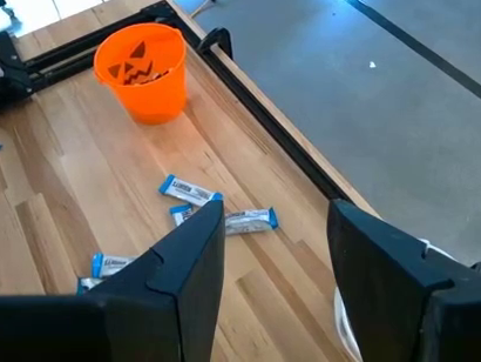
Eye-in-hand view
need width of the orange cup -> 5.5 in
